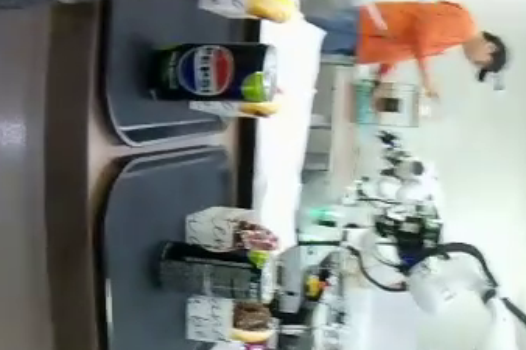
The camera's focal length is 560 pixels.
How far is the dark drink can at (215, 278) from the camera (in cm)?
58.7
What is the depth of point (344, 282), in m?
2.430
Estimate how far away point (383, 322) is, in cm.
239.9
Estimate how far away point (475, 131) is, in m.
3.518
